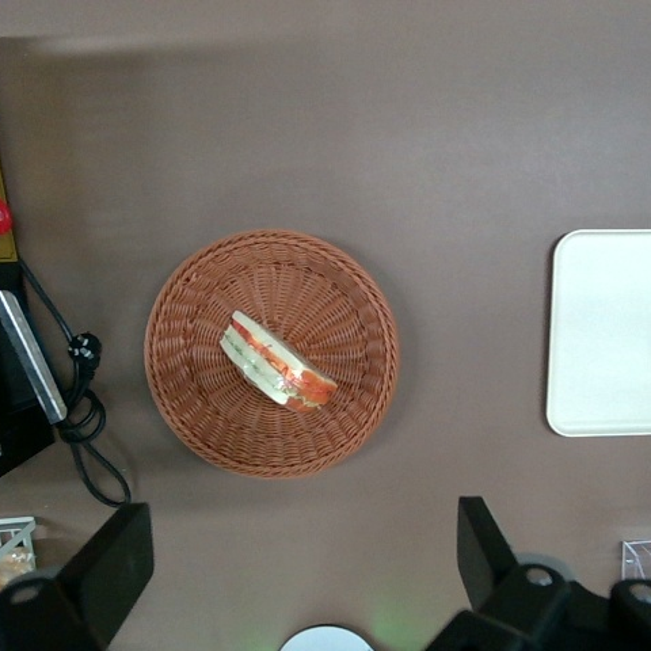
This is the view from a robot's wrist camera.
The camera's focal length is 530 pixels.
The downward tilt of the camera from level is 80°.
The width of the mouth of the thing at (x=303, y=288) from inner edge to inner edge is 27.6cm.
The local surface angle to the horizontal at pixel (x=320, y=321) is 1°.
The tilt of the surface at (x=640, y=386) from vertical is 90°.
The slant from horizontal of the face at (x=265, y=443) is 44°.
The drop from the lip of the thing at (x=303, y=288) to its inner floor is 4.7cm.
